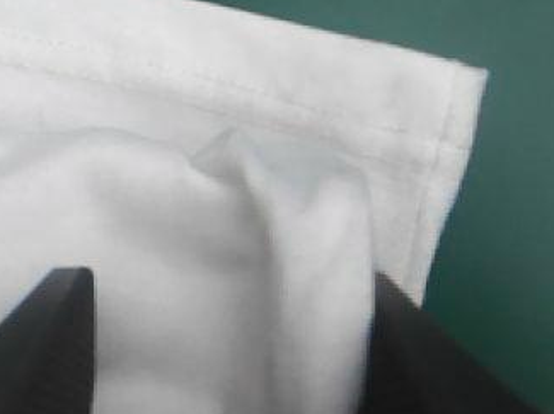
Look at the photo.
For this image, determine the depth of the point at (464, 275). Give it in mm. 166 mm
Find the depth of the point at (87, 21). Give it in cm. 15.4 cm
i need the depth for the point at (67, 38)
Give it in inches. 6.1 in
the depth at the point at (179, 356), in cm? 13.3 cm
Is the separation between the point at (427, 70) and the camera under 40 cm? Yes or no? Yes
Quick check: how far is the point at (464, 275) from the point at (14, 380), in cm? 10.0 cm
